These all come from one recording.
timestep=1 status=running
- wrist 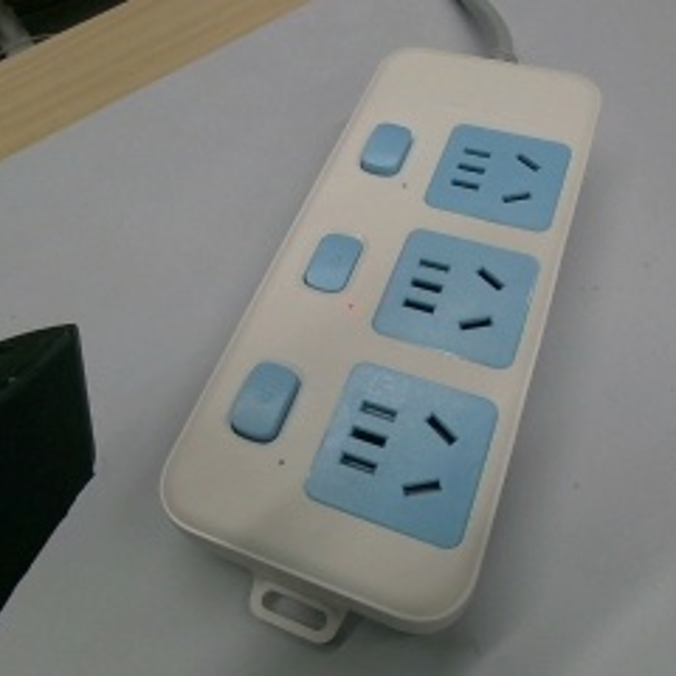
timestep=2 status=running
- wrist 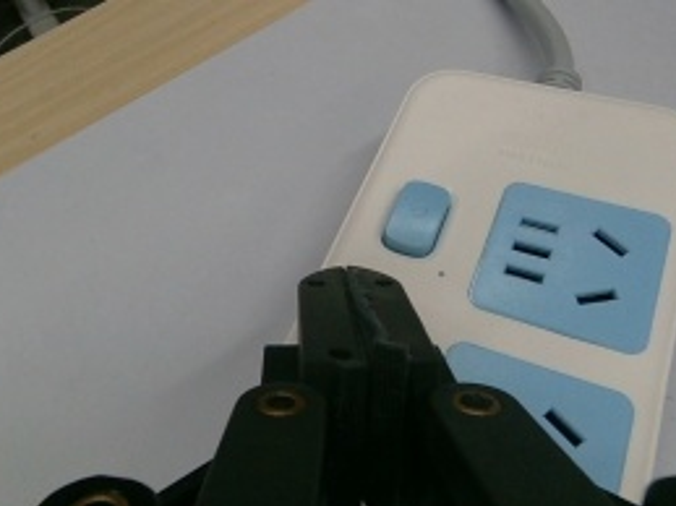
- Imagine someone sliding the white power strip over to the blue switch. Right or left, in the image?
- Left
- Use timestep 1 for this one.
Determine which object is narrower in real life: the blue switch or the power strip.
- The blue switch
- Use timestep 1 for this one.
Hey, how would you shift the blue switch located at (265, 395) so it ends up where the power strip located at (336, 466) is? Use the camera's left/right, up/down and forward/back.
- 0.6 inches to the right; 0.6 inches down; 0.3 inches back
